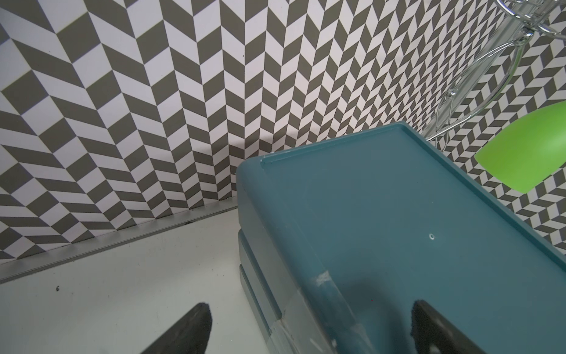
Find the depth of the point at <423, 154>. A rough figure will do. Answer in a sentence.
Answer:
The point at <423, 154> sits about 19 cm away.
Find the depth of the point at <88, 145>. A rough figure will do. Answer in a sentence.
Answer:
The point at <88, 145> sits about 24 cm away.
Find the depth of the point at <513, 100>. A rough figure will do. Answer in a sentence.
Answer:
The point at <513, 100> sits about 49 cm away.
